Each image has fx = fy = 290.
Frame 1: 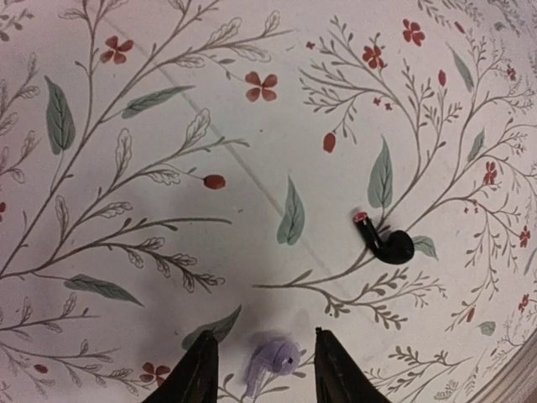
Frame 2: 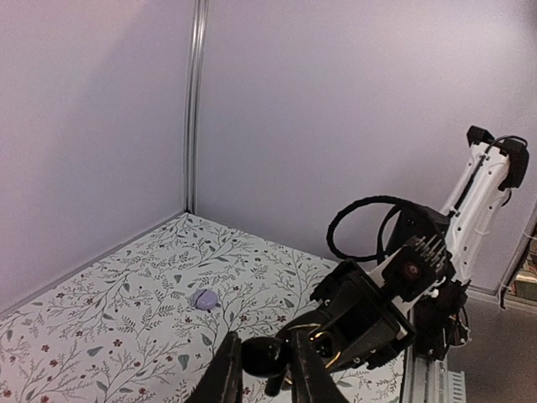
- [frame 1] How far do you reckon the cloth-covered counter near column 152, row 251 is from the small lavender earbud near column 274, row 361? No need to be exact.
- Straight line: 0.07 m.
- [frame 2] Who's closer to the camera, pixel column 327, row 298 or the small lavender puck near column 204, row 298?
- Going with pixel column 327, row 298.
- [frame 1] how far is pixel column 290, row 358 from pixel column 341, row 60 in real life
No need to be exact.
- Just about 0.14 m.
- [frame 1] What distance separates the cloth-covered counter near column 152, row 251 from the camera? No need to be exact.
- 0.10 m, roughly.
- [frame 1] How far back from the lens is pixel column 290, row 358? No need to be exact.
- Around 0.12 m.
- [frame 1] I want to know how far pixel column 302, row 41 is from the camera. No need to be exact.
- Somewhere near 0.11 m.
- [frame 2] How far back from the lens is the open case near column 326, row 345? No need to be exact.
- Depth: 0.18 m.
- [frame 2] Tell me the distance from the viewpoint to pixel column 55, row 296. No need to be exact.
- I'd estimate 0.47 m.
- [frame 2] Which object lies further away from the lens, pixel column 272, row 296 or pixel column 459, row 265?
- Pixel column 272, row 296 sits farther back.
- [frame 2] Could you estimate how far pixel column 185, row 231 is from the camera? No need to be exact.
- I'd estimate 0.80 m.
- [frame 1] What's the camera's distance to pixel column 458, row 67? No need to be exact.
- Maybe 0.13 m.
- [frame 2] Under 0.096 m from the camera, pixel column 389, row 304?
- Nope
